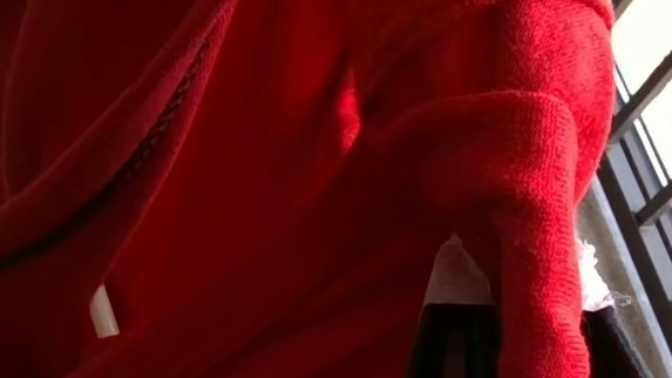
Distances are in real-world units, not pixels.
Pixel 244,294 to pixel 398,270, how far?
26 millimeters
Between pixel 20,272 and pixel 398,270, which is further from where the shot was taken?
pixel 20,272
Would you say pixel 238,339 sits under 99 millimeters away from the camera? Answer yes or no.
no
Check whether pixel 244,294 lies at a greater depth than pixel 653,108. Answer yes or no.
no
Estimate how far from the lens pixel 404,230 is.
125 millimeters
